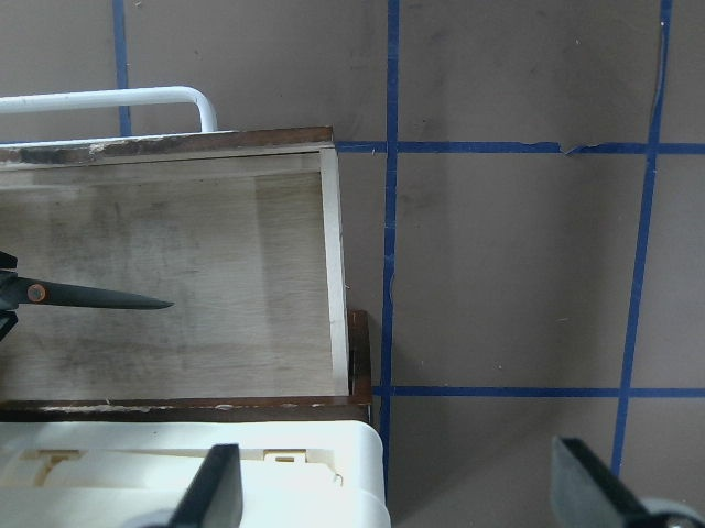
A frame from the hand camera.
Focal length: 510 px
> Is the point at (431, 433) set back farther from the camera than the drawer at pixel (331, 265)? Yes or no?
yes
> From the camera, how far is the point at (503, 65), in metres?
0.448
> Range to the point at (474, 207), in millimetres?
472
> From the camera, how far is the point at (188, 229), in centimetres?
35.9
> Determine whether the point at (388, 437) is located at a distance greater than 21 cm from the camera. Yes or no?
yes
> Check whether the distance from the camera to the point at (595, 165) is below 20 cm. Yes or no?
no
